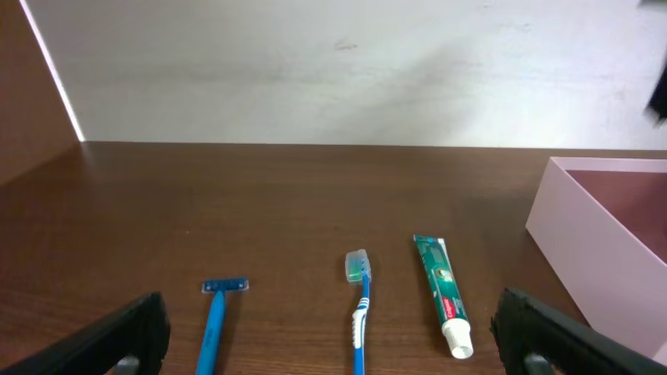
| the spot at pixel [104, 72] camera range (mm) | 600 |
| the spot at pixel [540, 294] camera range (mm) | 318 |
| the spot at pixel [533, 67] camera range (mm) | 540 |
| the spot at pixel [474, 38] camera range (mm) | 526 |
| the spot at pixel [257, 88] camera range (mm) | 593 |
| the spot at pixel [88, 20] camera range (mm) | 559 |
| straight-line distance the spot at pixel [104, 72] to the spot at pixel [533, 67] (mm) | 735 |
